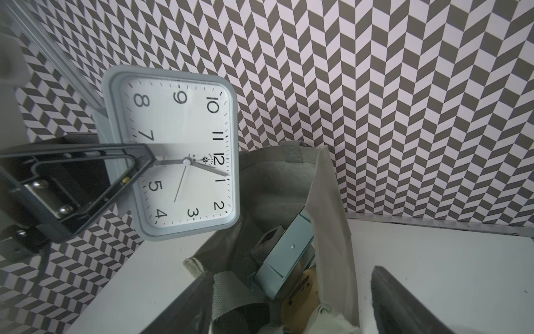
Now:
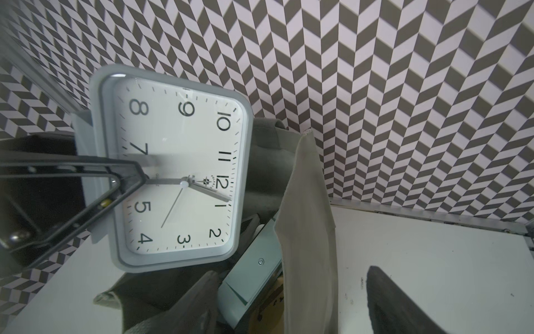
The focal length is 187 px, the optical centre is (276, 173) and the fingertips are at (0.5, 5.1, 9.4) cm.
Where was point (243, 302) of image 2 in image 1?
[280, 276]
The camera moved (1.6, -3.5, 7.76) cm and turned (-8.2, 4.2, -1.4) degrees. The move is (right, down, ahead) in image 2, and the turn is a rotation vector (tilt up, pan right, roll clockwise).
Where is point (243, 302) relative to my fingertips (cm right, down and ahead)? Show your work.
Match in image 1: (280, 276)
Lens distortion: small
Corrected for the turn = (280, 276) rotated by (8.2, -4.2, 1.4) degrees = (264, 243)
Shift in y = 243 - 302 = -59 px
Pixels from centre = 243 - 173 = 70 px
Depth = (focal length × move down - pixels from centre × move ahead) / shift = (187 × (-3.5) - 70 × 7.76) / (-59) = (-654.5 - 543.2) / (-59) = -1197.7 / (-59) = 20.3 cm
Right of the camera ≈ -3.7 cm
Down from the camera ≈ 13.1 cm
From the fingertips = (right, down, depth) - fingertips = (-3.7, 13.1, 20.3) - (0.5, 5.1, 9.4) = (-4.2, 8.0, 10.9) cm
Is that point where the fingertips would close? no
